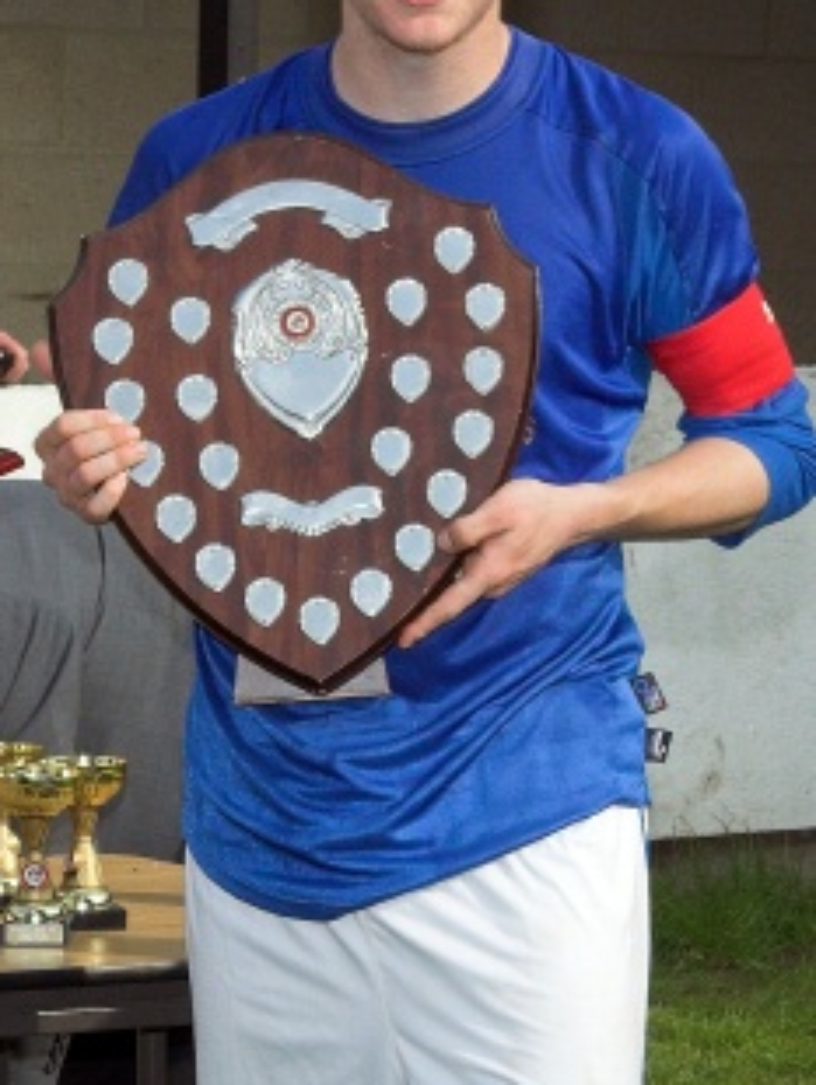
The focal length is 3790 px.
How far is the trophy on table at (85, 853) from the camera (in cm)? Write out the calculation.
Endpoints: (93, 756), (92, 929)
Physical size ≈ 18.2 cm
Size in the image = √((93 - 92)² + (929 - 756)²) = 173 px
Distance from the camera = focal length × physical size / size in the image = 3790 × 18.2 / 173 = 398.7 cm
